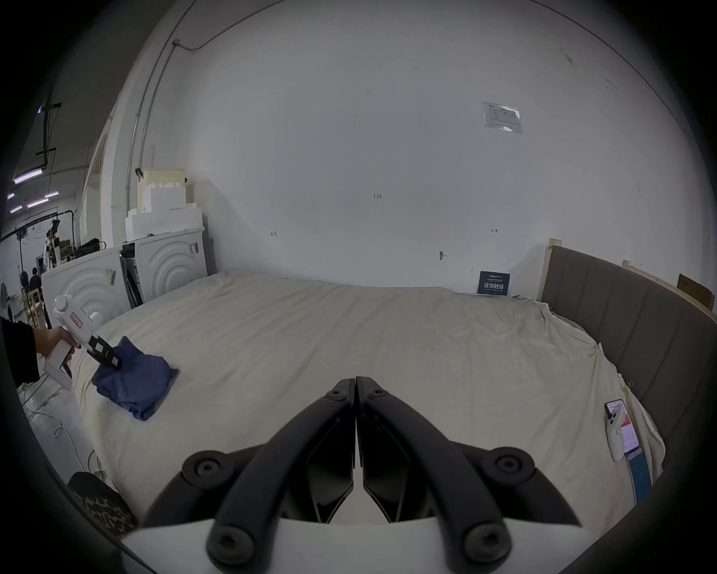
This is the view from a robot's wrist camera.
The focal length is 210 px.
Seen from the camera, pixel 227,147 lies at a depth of 113 cm.
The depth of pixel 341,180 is 104 cm.
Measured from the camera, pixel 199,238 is 122 cm away.
